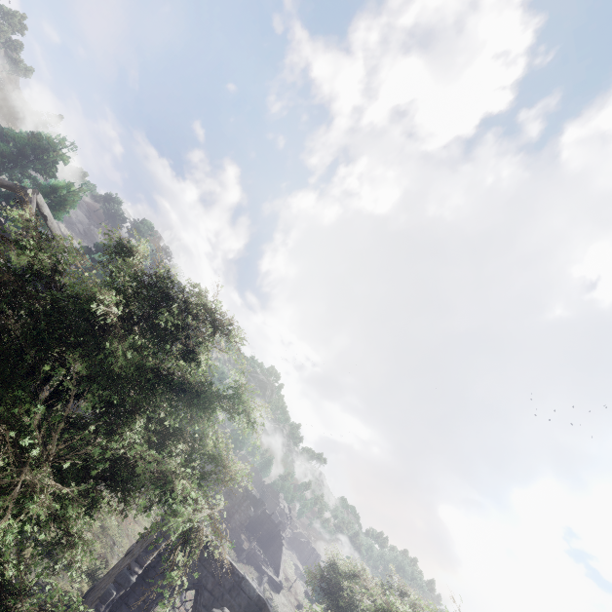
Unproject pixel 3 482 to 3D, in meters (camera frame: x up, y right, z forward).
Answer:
(-1.86, -3.17, 3.25)

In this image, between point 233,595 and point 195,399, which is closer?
point 195,399

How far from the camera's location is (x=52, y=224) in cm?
1726

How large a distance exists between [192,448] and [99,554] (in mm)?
12704

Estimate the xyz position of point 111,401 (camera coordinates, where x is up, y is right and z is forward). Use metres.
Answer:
(-1.87, -3.77, 6.01)

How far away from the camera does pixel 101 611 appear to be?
9674mm

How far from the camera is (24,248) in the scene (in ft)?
20.1

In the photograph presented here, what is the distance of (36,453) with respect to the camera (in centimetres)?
377

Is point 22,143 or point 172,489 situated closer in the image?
point 172,489

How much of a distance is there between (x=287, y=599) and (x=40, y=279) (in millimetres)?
53304

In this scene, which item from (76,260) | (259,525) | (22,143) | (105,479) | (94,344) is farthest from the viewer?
(259,525)

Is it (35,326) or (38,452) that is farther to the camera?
(35,326)

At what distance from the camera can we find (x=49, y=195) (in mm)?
23588

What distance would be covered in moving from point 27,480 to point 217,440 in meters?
5.20

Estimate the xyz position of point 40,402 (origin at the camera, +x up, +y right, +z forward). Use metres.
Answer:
(-1.25, -3.40, 3.98)

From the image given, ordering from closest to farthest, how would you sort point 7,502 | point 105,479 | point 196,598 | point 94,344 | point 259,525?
point 7,502
point 94,344
point 105,479
point 196,598
point 259,525

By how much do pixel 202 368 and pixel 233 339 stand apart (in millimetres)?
939

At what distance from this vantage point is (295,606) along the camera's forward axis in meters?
42.2

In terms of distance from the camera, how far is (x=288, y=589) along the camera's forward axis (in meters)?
44.2

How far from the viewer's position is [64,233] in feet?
185

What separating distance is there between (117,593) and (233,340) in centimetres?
1022

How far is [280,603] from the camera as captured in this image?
1470 inches

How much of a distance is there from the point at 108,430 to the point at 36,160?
34810mm
